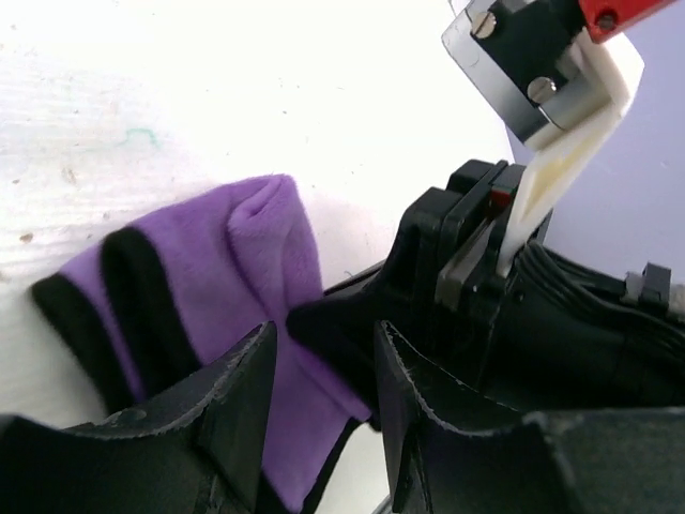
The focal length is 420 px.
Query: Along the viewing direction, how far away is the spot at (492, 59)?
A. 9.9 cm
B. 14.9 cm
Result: A. 9.9 cm
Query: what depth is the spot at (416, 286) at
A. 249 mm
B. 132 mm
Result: B. 132 mm
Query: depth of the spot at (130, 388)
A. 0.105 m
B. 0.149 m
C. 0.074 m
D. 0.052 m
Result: B. 0.149 m
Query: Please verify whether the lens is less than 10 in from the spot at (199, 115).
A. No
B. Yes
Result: B. Yes
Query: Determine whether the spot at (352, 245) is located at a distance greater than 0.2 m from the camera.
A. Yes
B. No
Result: A. Yes
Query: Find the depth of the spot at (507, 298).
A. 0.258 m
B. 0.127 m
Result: B. 0.127 m
